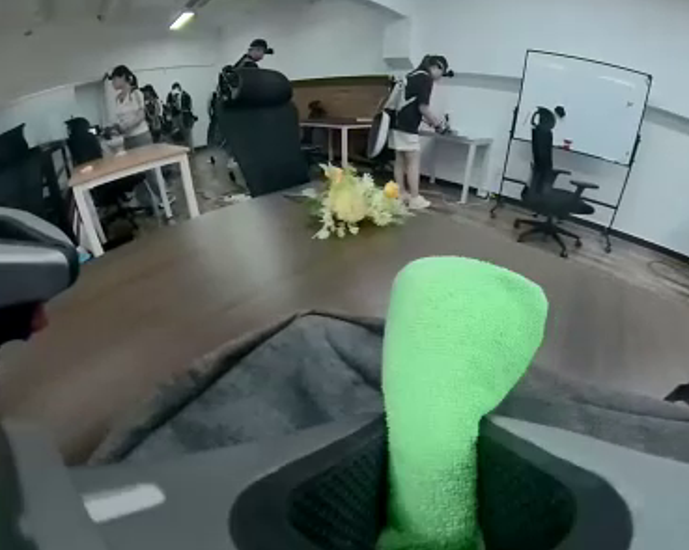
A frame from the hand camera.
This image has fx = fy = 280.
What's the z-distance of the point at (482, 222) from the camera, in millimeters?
2369 millimeters
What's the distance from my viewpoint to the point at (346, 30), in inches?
132.6 inches
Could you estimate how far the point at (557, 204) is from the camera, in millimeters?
1650 millimeters
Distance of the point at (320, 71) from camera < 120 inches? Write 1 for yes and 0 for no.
0
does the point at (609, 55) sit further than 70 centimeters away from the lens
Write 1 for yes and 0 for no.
1
